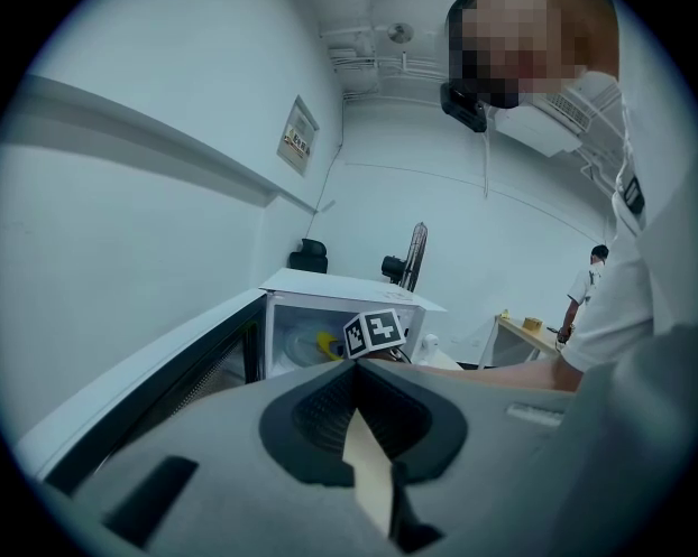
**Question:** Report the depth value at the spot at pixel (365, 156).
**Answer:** 171.1 cm

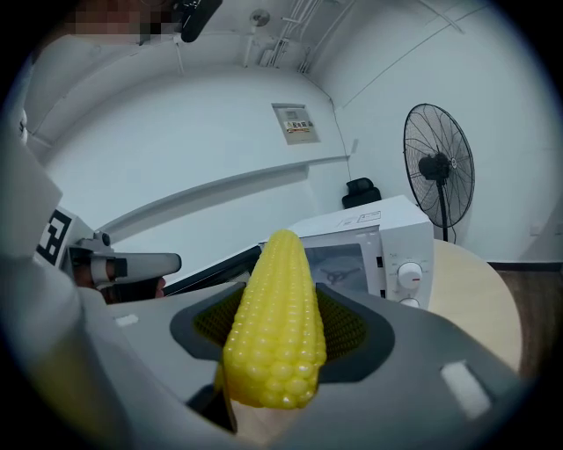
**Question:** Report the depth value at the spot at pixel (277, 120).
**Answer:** 118.6 cm

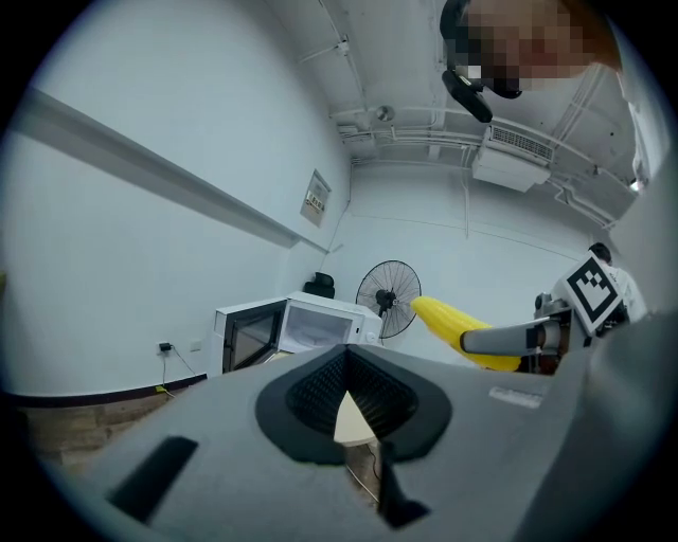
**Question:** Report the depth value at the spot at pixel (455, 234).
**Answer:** 184.5 cm

